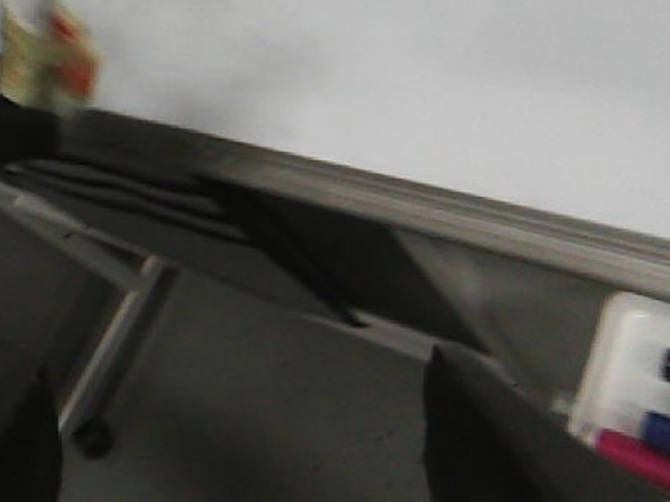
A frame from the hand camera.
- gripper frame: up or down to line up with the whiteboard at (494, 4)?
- up
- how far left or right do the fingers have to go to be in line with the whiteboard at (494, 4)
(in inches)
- 3.2 inches right
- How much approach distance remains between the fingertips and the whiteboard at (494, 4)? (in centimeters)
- approximately 15.7 centimeters
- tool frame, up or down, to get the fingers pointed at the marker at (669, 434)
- down
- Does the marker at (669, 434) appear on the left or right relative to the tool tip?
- right
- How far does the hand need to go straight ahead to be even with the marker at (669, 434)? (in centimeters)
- approximately 20.1 centimeters
